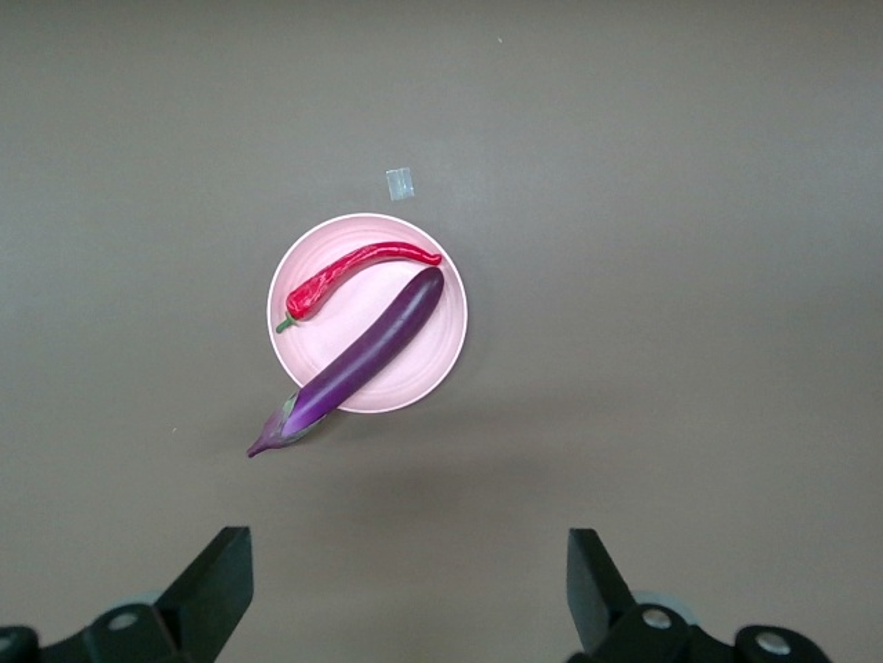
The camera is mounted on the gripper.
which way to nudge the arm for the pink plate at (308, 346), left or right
left
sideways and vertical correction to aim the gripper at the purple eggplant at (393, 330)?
left by 1.6 inches, up by 1.5 inches
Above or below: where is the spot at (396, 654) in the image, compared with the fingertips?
below
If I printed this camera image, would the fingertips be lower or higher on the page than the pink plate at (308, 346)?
lower
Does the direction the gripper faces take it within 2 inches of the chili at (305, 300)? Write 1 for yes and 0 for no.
0
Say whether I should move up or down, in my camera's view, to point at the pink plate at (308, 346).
up
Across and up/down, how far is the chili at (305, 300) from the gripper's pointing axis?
left by 5.1 inches, up by 2.6 inches
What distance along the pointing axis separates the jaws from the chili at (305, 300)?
~14.6 inches
